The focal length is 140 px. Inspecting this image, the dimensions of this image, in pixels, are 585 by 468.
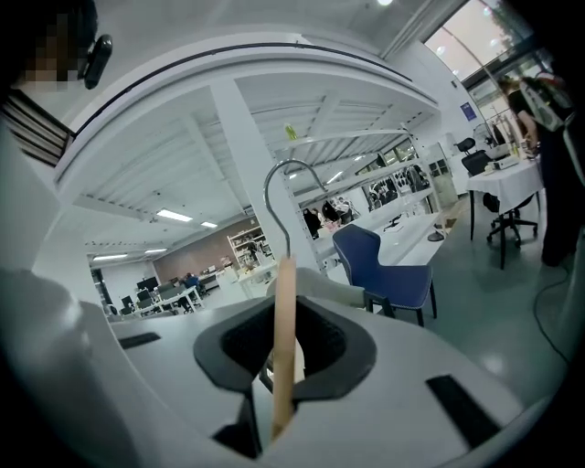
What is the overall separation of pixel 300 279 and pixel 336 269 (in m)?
1.094

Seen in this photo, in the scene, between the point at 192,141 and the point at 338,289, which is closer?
the point at 338,289

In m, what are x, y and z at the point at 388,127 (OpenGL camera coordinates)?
(2.772, 2.925, -2.898)

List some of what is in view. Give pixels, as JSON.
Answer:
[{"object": "metal hook", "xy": [266, 190]}]

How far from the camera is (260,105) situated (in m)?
1.417

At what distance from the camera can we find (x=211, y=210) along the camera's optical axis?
3.829m

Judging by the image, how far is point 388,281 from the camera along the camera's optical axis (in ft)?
2.449

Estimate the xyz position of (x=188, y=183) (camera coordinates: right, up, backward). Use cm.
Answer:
(-201.2, 92.6, -228.7)

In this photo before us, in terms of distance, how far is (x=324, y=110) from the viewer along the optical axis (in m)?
1.750

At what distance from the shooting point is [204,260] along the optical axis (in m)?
4.217

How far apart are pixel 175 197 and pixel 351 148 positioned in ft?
11.247

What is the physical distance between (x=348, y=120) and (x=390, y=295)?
10.792ft

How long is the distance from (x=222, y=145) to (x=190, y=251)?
3882 millimetres

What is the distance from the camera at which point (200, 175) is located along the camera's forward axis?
2264 millimetres

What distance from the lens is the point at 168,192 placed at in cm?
216.1

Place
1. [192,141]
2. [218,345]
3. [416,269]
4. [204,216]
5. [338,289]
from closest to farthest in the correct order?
[218,345], [338,289], [416,269], [192,141], [204,216]

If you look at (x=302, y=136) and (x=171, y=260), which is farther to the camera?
(x=171, y=260)

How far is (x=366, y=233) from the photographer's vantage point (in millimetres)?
931
